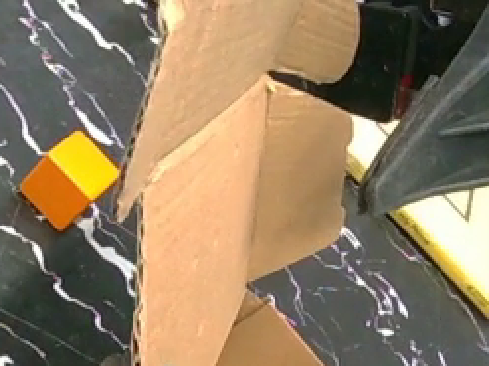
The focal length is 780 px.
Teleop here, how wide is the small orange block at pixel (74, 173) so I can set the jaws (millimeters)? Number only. 28
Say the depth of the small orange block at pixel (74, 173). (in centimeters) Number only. 34.3
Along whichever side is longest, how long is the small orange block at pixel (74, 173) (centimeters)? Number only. 4.0
